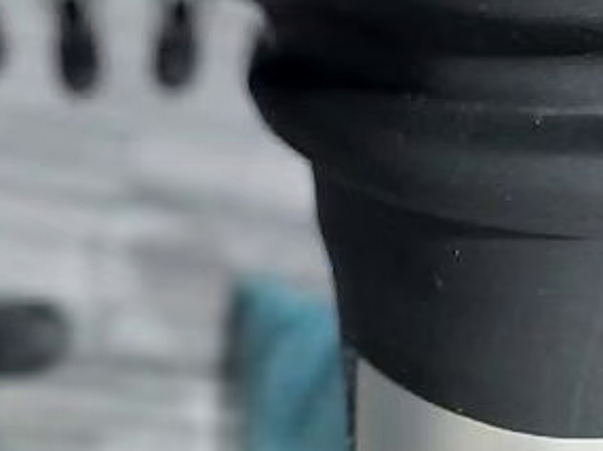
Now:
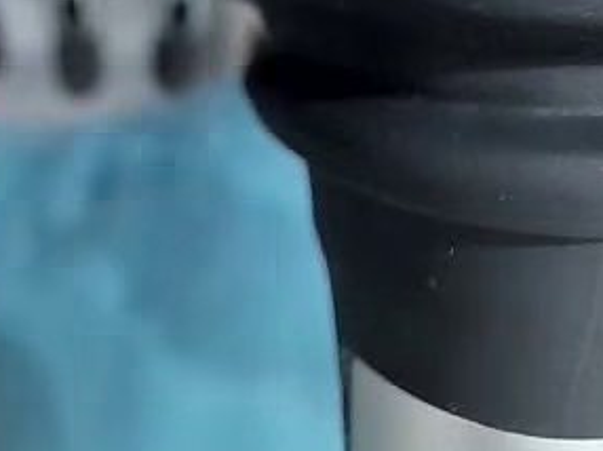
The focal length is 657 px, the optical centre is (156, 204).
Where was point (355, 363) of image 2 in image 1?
on the gripper
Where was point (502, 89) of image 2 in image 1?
on the gripper
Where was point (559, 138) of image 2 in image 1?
on the gripper
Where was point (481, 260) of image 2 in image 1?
on the gripper
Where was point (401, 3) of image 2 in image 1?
on the gripper
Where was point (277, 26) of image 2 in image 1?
on the gripper
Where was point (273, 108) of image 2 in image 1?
on the gripper
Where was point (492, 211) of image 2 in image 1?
on the gripper
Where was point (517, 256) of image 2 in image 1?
on the gripper
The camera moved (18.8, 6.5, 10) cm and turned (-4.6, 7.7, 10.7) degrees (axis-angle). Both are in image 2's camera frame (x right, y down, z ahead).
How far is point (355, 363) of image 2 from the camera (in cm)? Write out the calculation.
In image 1: it moves with the camera, so can't triangulate
Depth ≈ 11.0 cm
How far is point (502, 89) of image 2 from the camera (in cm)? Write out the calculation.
In image 1: it moves with the camera, so can't triangulate
Depth ≈ 7.2 cm
